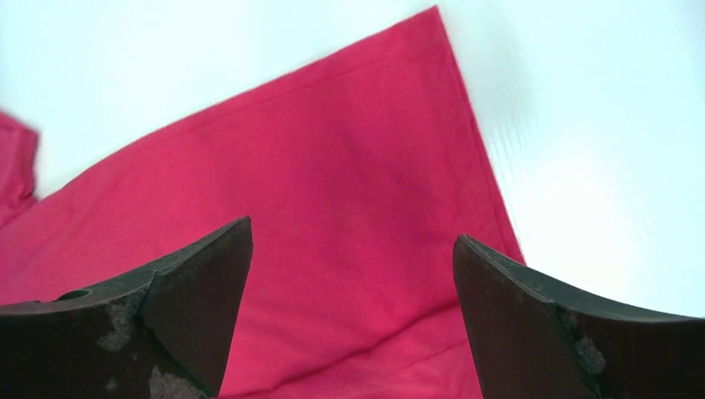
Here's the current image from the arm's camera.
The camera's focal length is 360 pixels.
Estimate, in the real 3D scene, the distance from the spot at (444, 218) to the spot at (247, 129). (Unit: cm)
16.3
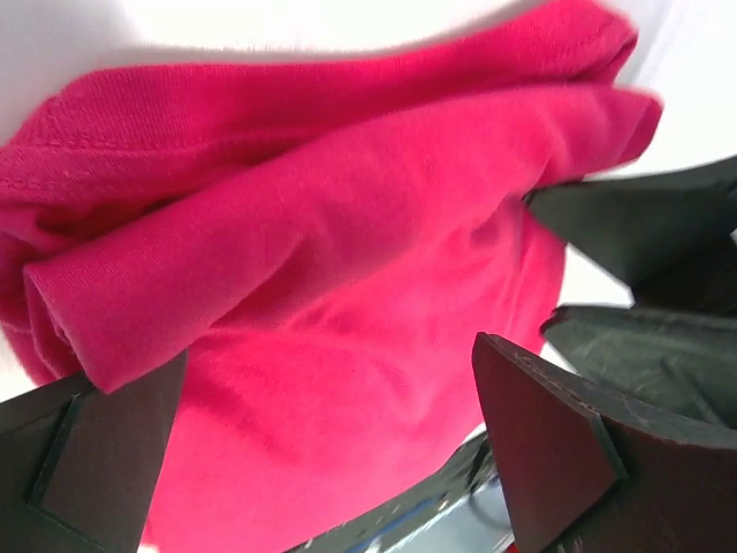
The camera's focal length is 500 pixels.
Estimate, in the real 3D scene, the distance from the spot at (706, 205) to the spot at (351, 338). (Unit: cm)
16.4
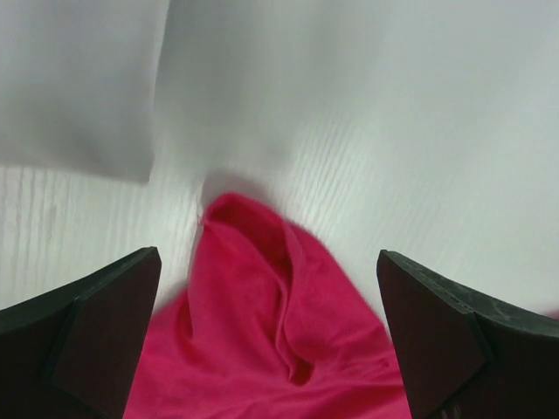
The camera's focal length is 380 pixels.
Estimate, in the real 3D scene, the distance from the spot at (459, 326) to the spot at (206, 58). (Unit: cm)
14.6
